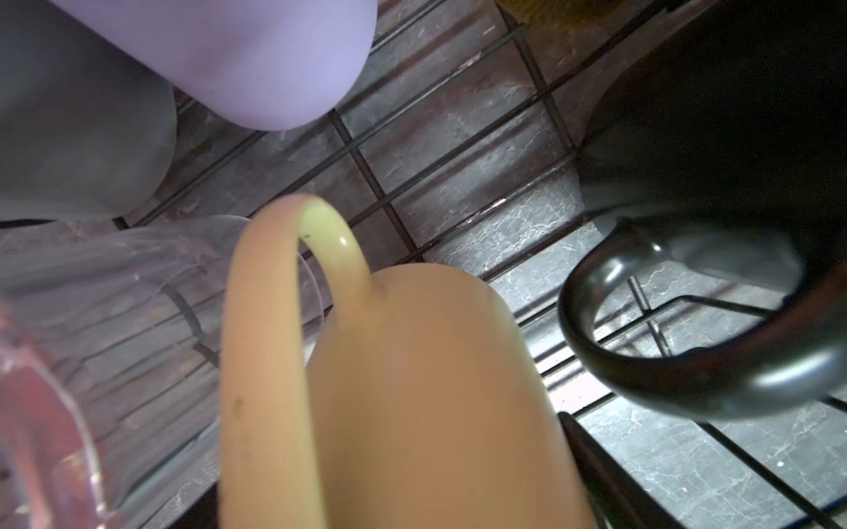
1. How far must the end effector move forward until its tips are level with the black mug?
0.012 metres
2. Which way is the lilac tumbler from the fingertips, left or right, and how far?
Left: 0.043 metres
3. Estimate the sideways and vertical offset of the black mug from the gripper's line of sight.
Right: 0.071 metres, then up: 0.077 metres
